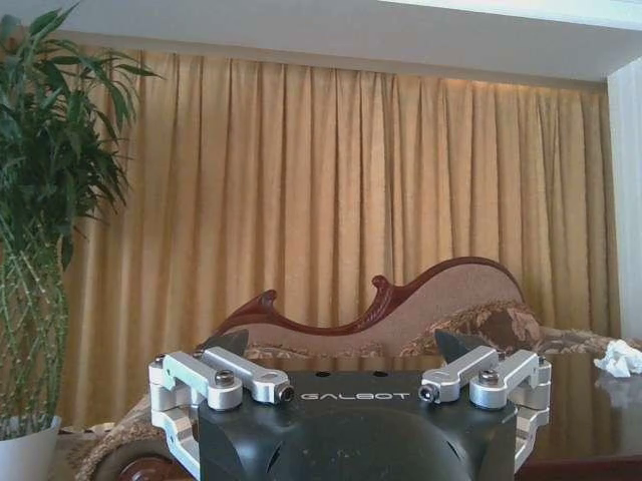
- measured distance the surface at x=20, y=350 to the surface at x=530, y=16 (feet): 9.3
- farther one between the surface at x=171, y=151 and the surface at x=20, y=350: surface at x=171, y=151
- depth to the surface at x=24, y=189 (feet): 5.1
- the surface at x=530, y=16 distance to camera (feet): 6.4
